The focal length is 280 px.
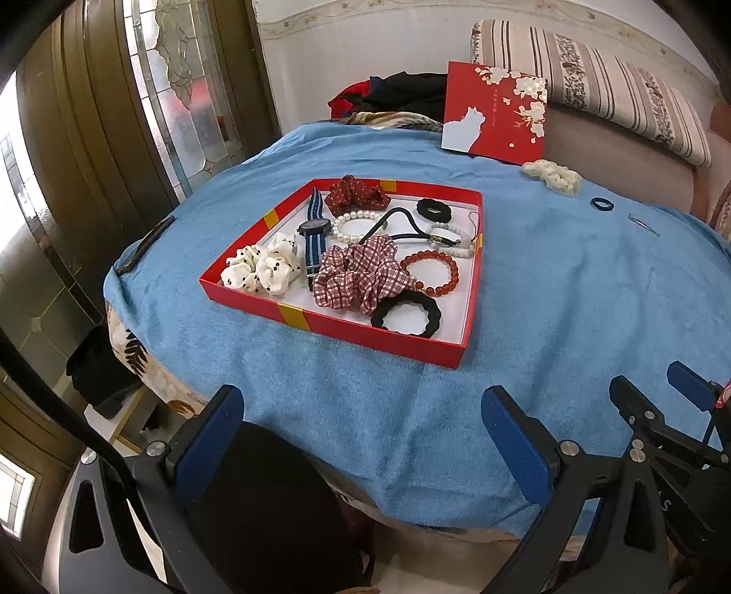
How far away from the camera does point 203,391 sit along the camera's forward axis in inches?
9.16

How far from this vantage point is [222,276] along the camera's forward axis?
263 millimetres

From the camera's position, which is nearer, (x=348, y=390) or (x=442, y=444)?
(x=442, y=444)

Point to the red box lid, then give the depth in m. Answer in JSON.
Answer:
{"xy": [496, 112], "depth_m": 0.455}

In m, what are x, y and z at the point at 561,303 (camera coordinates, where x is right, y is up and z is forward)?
(0.196, 0.002, 0.228)

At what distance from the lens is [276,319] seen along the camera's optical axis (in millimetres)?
244

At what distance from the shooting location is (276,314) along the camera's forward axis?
23.6cm

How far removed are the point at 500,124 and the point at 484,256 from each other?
16.46 inches

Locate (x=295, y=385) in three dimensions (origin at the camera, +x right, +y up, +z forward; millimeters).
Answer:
(-53, -62, 209)

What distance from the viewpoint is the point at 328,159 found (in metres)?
0.555

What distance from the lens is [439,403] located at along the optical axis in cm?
18.5

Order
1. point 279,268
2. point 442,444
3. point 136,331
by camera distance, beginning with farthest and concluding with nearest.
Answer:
point 136,331, point 279,268, point 442,444

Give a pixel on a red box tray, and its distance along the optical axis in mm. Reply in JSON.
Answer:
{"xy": [341, 327], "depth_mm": 213}

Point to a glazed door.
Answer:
[174,82]

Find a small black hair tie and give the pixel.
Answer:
(602, 204)

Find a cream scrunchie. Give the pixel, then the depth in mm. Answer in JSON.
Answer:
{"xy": [551, 176], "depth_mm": 397}

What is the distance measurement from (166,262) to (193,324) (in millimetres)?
172

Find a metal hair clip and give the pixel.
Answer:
(643,225)

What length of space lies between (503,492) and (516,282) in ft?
0.643

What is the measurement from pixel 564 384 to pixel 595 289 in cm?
14.4

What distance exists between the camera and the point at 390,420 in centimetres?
18.5

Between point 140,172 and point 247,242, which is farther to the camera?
point 140,172

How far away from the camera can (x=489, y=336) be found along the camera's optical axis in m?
0.214
